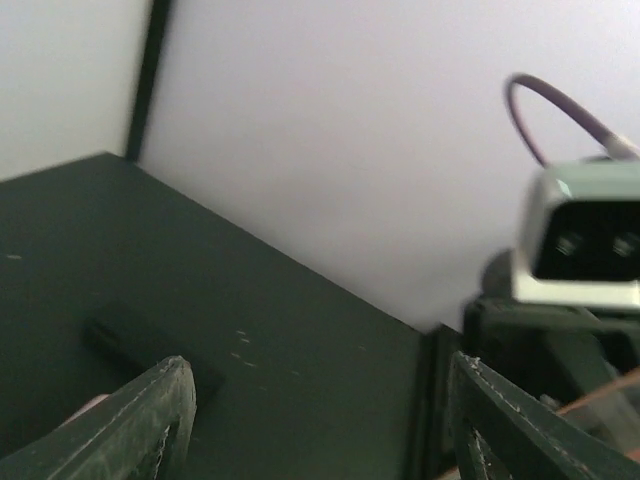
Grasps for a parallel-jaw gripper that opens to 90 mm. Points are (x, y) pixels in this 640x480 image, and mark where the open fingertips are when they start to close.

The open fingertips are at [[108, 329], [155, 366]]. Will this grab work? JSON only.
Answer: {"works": false, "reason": "too_narrow"}

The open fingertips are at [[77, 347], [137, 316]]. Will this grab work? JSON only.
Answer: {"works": true}

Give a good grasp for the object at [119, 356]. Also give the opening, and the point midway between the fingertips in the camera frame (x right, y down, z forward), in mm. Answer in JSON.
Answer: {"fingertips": [[112, 375], [178, 338]], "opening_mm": 90, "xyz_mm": [-205, 133, 462]}

